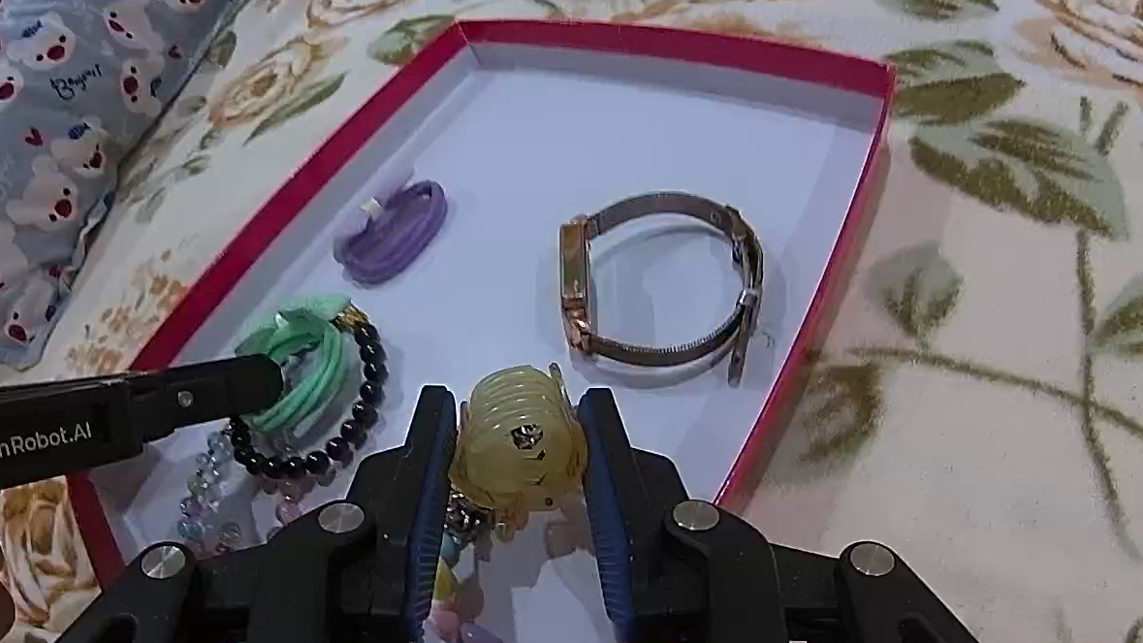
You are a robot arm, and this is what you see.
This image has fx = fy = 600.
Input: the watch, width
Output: 6cm.
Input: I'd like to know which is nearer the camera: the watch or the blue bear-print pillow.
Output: The watch.
